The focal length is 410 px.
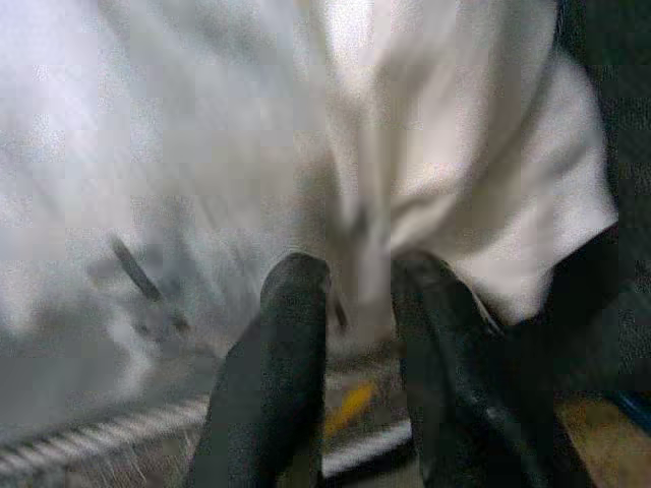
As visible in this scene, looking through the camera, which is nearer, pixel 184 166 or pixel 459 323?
pixel 459 323

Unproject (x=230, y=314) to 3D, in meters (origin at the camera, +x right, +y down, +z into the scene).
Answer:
(-0.025, 0.020, 0.110)

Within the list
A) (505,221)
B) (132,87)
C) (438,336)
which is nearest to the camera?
(438,336)

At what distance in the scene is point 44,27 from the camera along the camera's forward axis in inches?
3.28

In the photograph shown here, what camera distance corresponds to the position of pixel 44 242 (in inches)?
3.74

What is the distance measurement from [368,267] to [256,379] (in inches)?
2.27

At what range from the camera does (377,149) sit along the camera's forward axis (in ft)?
0.32

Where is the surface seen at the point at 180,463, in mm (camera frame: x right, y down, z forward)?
(-69, 106, 196)

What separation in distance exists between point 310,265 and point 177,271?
0.04 meters

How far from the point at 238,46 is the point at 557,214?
0.10 meters

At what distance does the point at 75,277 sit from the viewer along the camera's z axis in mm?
99

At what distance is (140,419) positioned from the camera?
0.585ft

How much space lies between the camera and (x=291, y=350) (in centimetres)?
6.4

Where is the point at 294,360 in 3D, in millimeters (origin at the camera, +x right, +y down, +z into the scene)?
(-5, 18, 63)

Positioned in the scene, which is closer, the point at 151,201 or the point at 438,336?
the point at 438,336

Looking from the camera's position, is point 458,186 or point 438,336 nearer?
point 438,336

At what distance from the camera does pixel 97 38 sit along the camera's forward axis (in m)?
0.08

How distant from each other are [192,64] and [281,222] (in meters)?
0.04

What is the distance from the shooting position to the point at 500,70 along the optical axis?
3.47 inches

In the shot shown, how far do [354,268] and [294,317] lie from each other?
0.145ft

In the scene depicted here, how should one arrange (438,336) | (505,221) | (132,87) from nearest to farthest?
(438,336)
(132,87)
(505,221)

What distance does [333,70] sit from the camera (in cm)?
9.2

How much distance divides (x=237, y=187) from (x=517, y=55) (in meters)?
0.07
